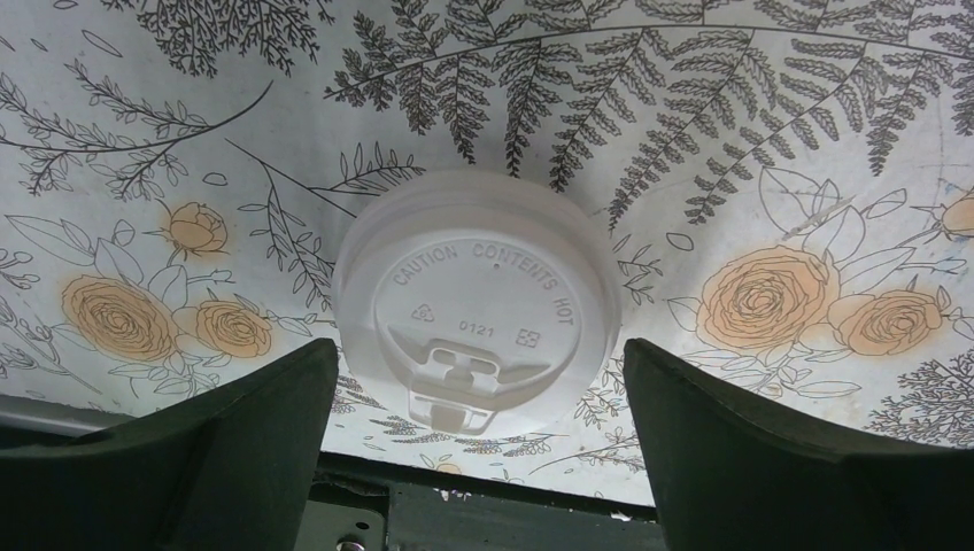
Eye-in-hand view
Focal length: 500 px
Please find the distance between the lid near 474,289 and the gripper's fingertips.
0.9 in
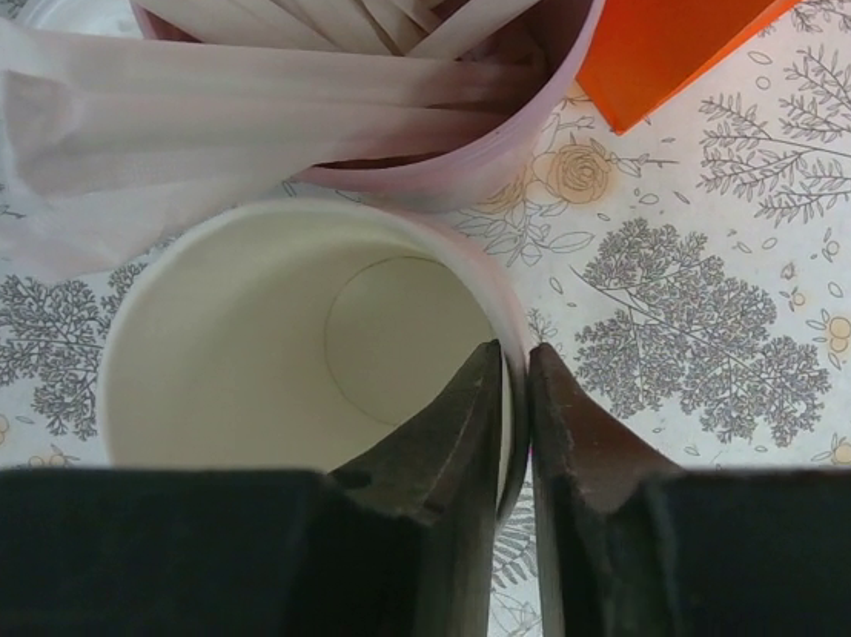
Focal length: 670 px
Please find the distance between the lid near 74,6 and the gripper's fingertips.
8.8 in
